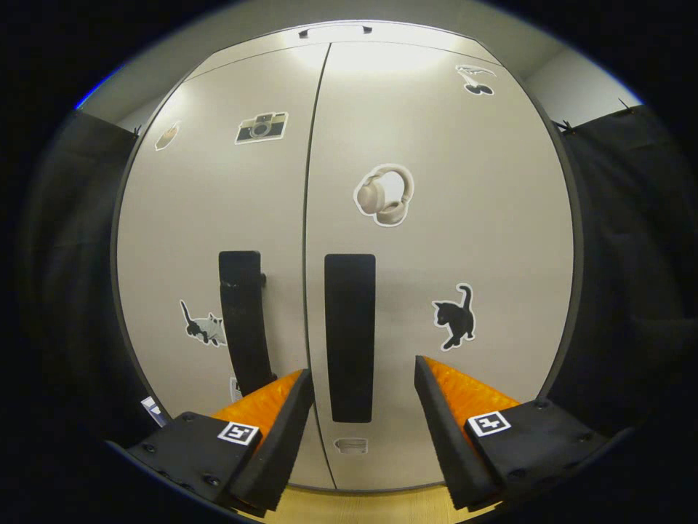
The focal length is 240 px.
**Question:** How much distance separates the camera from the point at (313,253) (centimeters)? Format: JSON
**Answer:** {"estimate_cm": 17.4}

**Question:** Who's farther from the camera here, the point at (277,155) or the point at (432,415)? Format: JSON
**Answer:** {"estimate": "point at (277,155)"}

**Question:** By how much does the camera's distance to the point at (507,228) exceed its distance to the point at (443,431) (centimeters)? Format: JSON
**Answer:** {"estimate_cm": 9.6}

